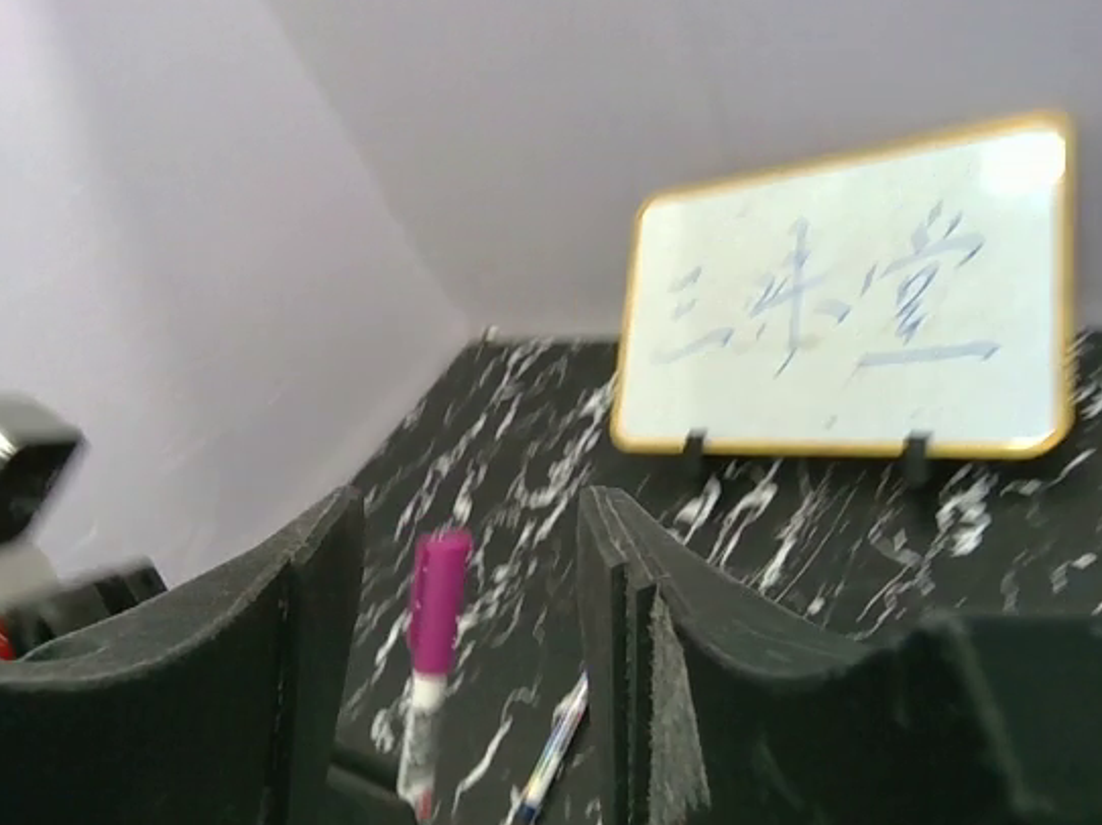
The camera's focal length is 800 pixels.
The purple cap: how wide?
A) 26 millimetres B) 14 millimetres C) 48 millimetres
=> B) 14 millimetres
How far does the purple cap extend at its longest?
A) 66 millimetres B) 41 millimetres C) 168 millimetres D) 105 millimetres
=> B) 41 millimetres
